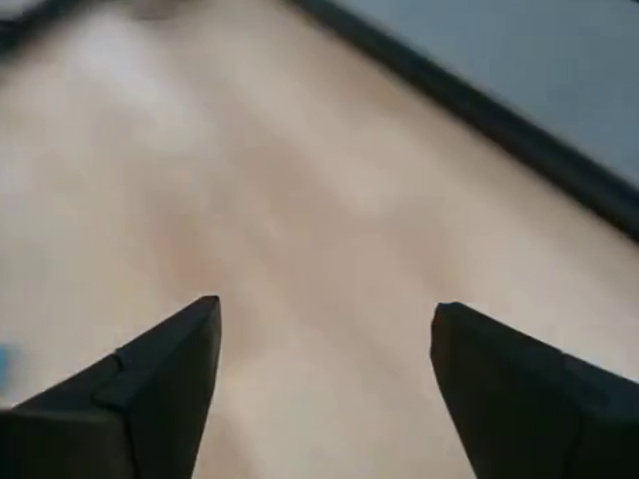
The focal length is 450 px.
Estimate depth: the spot at pixel (47, 165). I need it in m.
Answer: 0.428 m
Looking at this photo, what's the depth of the spot at pixel (467, 239)? I need it in m.
Answer: 0.288 m
In this picture, how far from the camera is the spot at pixel (595, 72)? I need it in m.
Answer: 0.331 m
Need to know the nearer one: the spot at pixel (178, 339) or the spot at pixel (231, 45).
Answer: the spot at pixel (178, 339)
How far into the scene is the spot at pixel (429, 207), counting from the camera? I need it in m.
Answer: 0.306 m
How far would I have to move to get from the spot at pixel (231, 45) to the spot at pixel (142, 268) in a straight line? I need it in m.
Answer: 0.253 m
Report the depth value at the spot at pixel (142, 268). I need it in m.
Answer: 0.336 m
Estimate how far the spot at pixel (595, 72) lies from the spot at pixel (467, 239) in the physical scene. I need it in m.
Answer: 0.161 m
